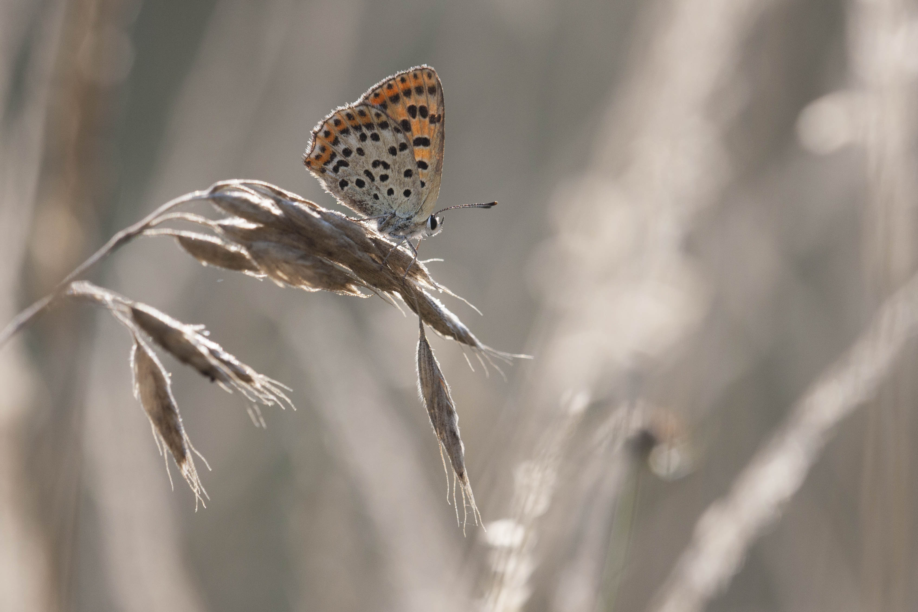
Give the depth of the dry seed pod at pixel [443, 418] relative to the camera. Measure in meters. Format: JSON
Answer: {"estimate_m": 0.069}
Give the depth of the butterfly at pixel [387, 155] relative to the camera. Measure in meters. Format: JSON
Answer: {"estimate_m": 0.102}
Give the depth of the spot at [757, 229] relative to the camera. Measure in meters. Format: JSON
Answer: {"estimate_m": 0.150}
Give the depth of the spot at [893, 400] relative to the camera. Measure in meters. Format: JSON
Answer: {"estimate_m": 0.105}
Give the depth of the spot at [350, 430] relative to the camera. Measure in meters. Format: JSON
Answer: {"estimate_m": 0.113}
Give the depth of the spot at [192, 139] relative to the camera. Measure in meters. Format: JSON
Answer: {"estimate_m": 0.133}
